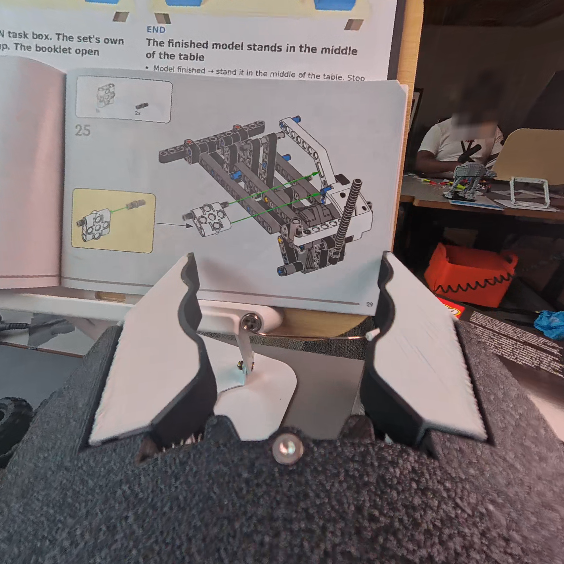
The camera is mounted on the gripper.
What's the camera's distance to the surface at 395,60?
Answer: 14.1 centimeters.
What's the camera's distance to the surface at 417,77?
Answer: 270.3 centimeters.
What's the camera's distance to the surface at 395,268?
Answer: 11.3 centimeters.
What's the camera's distance to the surface at 205,61?
Answer: 15.1 centimeters.
What's the camera's distance to the surface at 521,239?
Answer: 170.5 centimeters.
